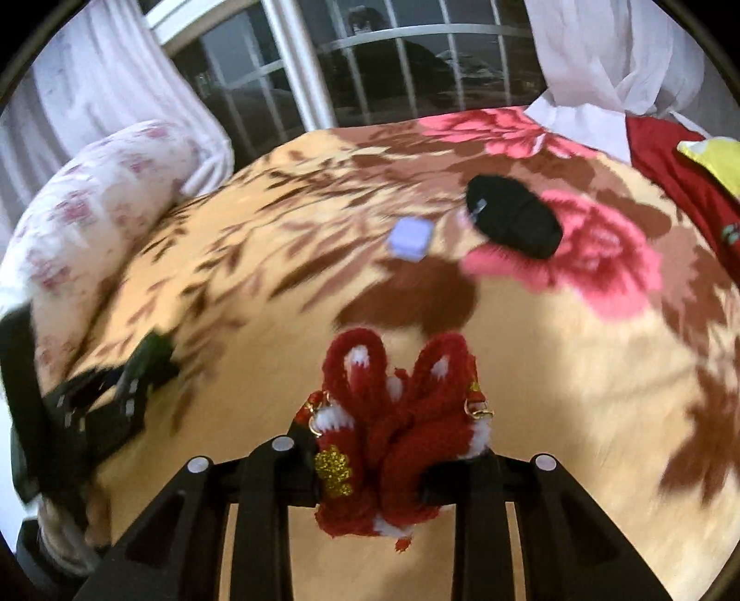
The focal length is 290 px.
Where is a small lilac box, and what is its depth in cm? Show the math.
Pixel: (410, 241)
Opposite edges: (390, 233), (430, 243)
Apparent size = sqrt((430 - 390)**2 + (243 - 233)**2) = 41 px
Actual size ~ 3.3 cm
Depth = focal length * actual size / apparent size = 290 * 3.3 / 41 = 23.3 cm
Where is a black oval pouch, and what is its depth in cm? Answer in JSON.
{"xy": [511, 220], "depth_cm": 17.9}
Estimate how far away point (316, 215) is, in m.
0.30
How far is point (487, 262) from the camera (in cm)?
20.6
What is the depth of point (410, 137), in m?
0.40
